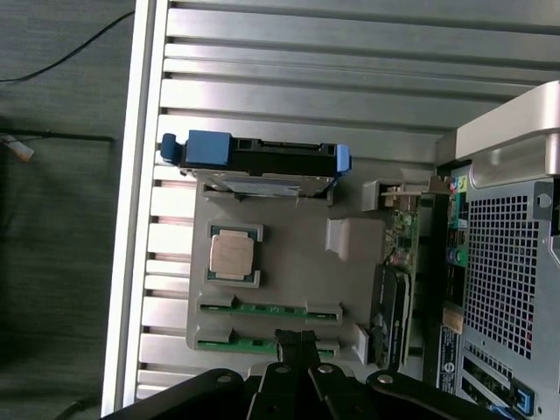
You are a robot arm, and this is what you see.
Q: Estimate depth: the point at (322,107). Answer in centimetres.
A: around 37.4 cm
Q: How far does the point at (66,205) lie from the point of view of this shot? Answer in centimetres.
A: around 125.1 cm
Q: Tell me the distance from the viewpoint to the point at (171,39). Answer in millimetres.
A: around 384 mm
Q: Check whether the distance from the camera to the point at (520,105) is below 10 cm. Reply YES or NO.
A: NO
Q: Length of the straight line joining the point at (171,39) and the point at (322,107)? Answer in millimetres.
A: around 186 mm
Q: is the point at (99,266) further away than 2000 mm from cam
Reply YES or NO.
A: NO
